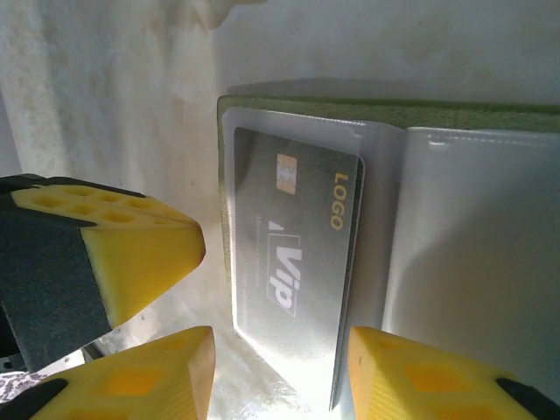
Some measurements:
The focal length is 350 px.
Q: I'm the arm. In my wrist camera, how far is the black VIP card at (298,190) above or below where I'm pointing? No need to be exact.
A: Up by 35 millimeters.
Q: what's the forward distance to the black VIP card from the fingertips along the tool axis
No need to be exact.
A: 25 millimeters.
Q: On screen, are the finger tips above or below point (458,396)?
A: Above.
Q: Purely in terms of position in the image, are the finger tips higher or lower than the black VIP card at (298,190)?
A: Lower.
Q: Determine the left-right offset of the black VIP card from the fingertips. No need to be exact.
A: Right by 5 millimeters.
